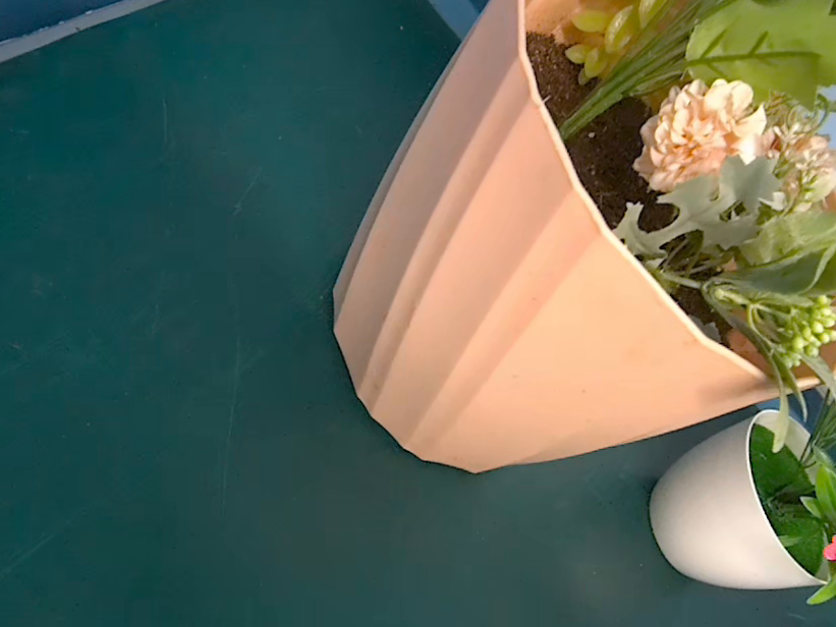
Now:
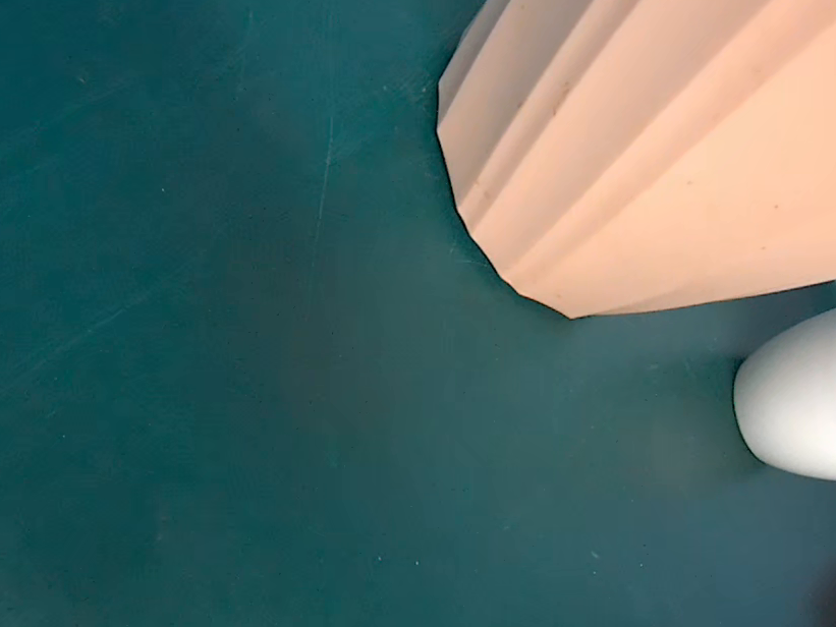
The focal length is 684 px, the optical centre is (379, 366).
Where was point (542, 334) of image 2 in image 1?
[450, 489]
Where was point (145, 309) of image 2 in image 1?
[73, 532]
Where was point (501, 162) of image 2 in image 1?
[379, 360]
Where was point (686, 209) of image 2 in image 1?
[522, 393]
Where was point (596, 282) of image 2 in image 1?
[480, 446]
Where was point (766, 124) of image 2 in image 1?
[554, 334]
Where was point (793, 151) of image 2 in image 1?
[579, 351]
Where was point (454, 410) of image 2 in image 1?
[367, 577]
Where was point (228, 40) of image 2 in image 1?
[143, 288]
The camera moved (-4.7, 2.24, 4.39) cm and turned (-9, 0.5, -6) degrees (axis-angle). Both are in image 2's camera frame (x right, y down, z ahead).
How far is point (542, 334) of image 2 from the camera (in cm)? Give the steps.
In image 1: (450, 489)
Lens distortion: small, but non-square pixels can throw off triangulation
Depth ≈ 32.2 cm
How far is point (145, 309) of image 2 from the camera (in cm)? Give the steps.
In image 1: (73, 532)
Lens distortion: small, but non-square pixels can throw off triangulation
Depth ≈ 22.5 cm
